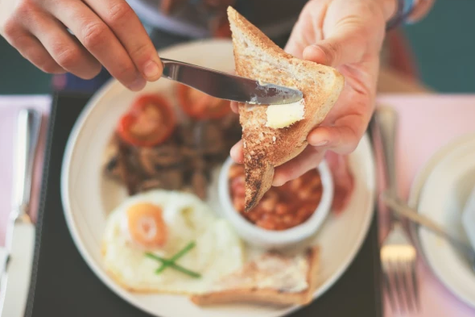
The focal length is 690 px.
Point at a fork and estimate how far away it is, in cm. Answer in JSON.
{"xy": [398, 234], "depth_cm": 57.3}
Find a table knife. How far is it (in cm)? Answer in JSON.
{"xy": [229, 84], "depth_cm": 47.1}
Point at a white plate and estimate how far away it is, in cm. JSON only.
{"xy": [107, 195], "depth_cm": 60.6}
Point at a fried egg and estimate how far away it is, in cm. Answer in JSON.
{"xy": [167, 239], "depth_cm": 58.9}
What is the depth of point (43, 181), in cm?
59.8
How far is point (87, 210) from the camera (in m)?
0.58
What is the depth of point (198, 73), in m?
0.47
